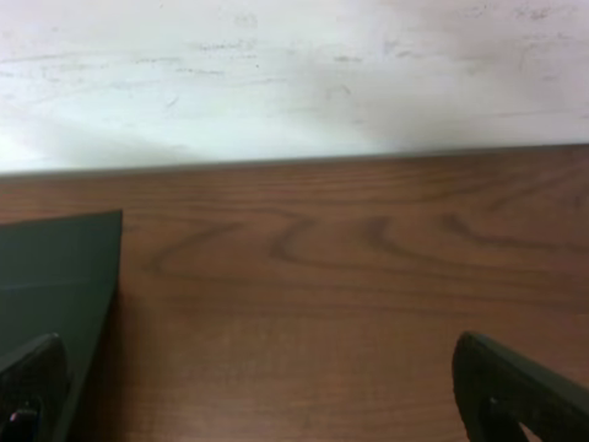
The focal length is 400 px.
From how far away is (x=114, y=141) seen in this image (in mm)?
416

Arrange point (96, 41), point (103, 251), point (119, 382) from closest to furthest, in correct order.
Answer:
point (96, 41) < point (119, 382) < point (103, 251)

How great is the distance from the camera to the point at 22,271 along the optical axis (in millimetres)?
401

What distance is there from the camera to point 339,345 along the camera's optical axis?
14.38 inches

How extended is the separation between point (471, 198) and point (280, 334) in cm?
22.9

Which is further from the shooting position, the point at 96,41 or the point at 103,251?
the point at 103,251

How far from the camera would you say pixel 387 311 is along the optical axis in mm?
374

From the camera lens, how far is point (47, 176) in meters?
0.45

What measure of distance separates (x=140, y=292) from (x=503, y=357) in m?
0.37

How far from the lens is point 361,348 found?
1.194ft

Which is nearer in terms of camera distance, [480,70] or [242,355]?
[480,70]

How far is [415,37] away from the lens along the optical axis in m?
0.30

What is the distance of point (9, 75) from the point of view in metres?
0.32

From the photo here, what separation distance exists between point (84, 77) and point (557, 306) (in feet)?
1.50

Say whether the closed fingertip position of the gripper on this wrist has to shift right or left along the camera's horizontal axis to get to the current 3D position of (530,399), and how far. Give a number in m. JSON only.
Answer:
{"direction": "right", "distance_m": 0.051}

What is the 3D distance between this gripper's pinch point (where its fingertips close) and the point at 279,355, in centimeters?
28.4

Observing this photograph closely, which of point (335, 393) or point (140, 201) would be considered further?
point (140, 201)

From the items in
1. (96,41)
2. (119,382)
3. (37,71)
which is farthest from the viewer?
(119,382)

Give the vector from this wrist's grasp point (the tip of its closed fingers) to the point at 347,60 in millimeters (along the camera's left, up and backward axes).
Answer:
(-51, 160, -223)

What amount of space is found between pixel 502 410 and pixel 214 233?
0.35 m

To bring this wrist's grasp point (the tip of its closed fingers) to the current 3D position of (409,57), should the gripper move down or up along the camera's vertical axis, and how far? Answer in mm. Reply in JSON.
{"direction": "up", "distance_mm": 161}

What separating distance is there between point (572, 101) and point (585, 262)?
0.14 m

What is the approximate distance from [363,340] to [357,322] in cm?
1.7

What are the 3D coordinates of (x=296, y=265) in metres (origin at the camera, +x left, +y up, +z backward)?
(-0.001, -0.044, -0.394)

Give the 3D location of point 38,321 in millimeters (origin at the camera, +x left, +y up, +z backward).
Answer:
(248, -97, -362)

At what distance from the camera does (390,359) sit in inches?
14.16

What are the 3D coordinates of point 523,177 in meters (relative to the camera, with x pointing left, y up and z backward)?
(-0.223, 0.043, -0.414)
